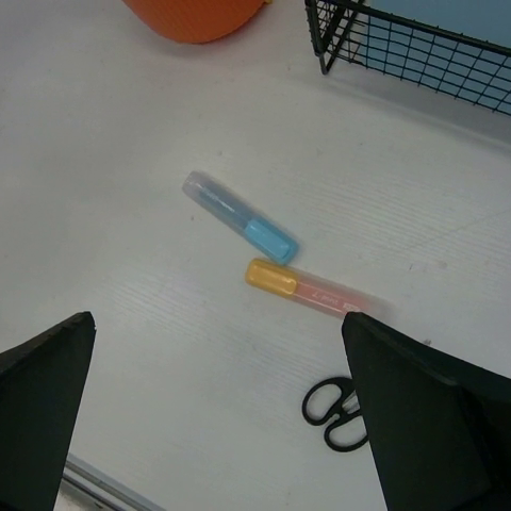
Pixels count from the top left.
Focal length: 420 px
Is it untrue that the pink highlighter at (298, 286) is not right of the blue highlighter at (215, 197)?
yes
If the robot grabbed the blue highlighter at (215, 197) when it meant to grab the pink highlighter at (298, 286), did it err to the right or left?
left
If a banner gradually covered the image from the bottom up, which of the pink highlighter at (298, 286) or the blue highlighter at (215, 197) would be hidden first?
the pink highlighter
Scanning the photo bottom row first and moving up, which gets encountered later, the pink highlighter at (298, 286) or the blue highlighter at (215, 197)?
the blue highlighter
